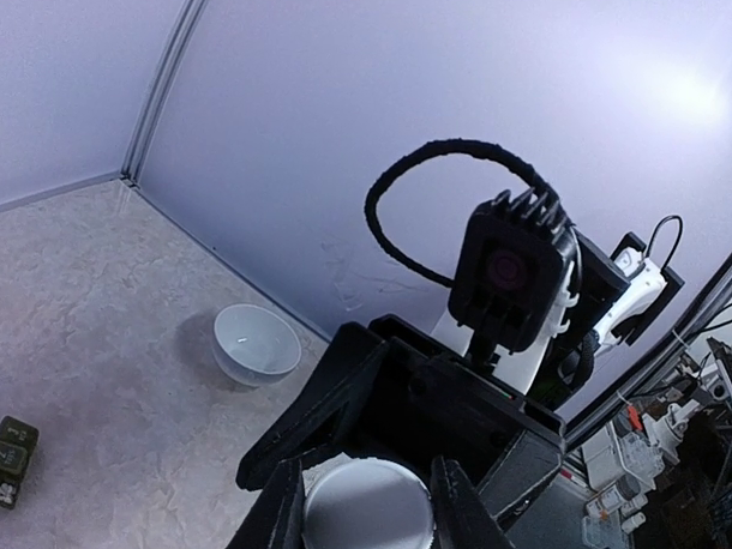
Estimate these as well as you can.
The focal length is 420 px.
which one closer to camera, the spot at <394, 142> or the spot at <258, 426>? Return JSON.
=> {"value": "spot at <258, 426>"}
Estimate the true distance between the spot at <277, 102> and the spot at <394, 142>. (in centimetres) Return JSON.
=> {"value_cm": 21.1}
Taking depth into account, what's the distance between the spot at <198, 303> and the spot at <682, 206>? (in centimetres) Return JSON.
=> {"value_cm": 75.6}
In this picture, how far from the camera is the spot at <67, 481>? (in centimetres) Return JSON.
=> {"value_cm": 30.5}
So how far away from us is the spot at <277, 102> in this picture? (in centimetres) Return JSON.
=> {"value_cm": 66.2}
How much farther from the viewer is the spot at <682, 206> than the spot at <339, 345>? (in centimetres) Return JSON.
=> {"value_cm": 35.6}
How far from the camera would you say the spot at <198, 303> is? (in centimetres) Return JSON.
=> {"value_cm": 60.1}
